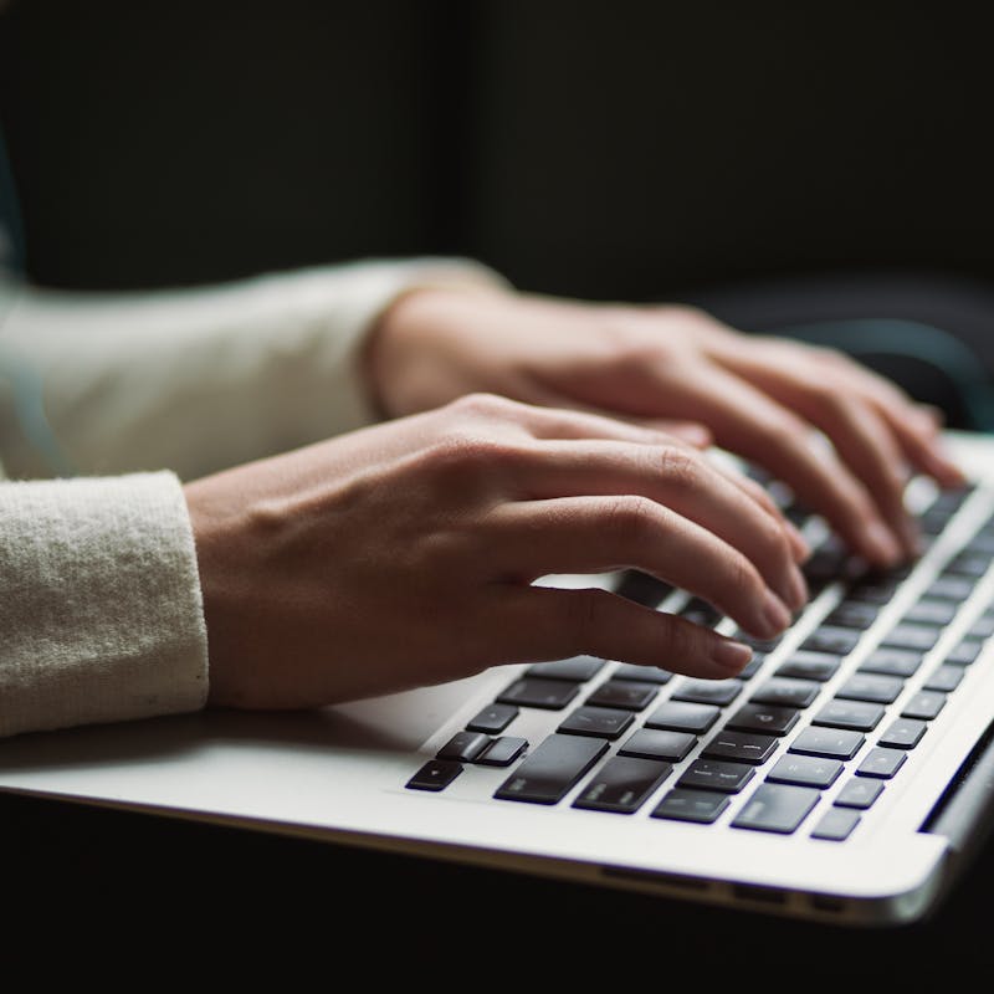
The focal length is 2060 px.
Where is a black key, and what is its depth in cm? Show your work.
Position in the image: (552, 769)
Endpoints: (500, 799), (601, 739)
Span in pixels = sqrt((601 - 500)^2 + (799 - 739)^2) = 117 px
Physical span ≈ 2.9 cm
Depth = focal length * physical span / span in pixels = 2060 * 2.9 / 117 = 51.1 cm
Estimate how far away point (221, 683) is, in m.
0.542
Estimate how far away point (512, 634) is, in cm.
52.9
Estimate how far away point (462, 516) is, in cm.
53.8
